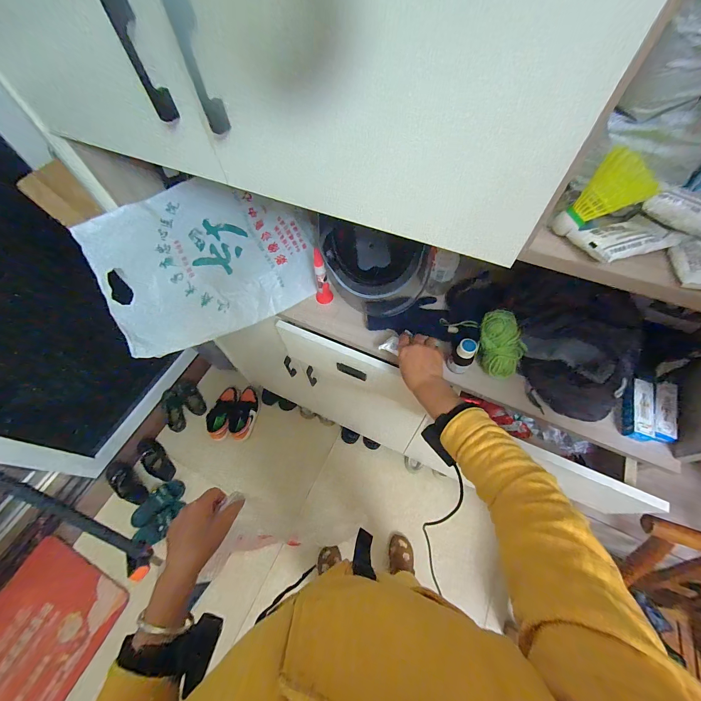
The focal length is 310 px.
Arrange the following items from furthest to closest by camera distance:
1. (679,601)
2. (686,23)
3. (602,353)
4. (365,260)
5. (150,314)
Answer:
1. (679,601)
2. (365,260)
3. (150,314)
4. (602,353)
5. (686,23)

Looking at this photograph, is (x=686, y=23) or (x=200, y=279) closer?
(x=686, y=23)

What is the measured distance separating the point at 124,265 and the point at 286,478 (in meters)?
1.104

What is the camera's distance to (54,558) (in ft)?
4.218

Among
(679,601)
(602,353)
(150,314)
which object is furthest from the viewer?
(679,601)

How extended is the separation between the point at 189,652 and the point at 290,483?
3.490 ft

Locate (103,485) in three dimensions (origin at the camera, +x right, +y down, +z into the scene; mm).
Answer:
(-1140, 621, 1413)

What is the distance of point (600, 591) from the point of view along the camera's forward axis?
0.230 m

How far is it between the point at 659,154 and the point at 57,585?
2124mm

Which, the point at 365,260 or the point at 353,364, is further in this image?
the point at 353,364

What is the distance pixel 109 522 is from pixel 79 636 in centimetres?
38.2

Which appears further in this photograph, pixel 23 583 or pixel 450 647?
pixel 23 583

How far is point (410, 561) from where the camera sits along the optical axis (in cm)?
117.2

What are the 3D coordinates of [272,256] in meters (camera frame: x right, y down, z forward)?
(-0.168, -0.201, 0.657)

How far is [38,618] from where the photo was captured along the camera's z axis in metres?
1.206

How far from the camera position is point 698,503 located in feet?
2.836

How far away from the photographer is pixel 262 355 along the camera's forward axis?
1.568m

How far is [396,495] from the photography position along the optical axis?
130.9 centimetres

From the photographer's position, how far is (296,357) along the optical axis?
153.1cm

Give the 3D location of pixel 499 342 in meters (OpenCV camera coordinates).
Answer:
(0.275, -0.015, 0.567)

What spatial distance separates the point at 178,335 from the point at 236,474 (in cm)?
102.5

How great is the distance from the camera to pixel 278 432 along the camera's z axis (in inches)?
58.87

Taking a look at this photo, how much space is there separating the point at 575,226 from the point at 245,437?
1.485 meters
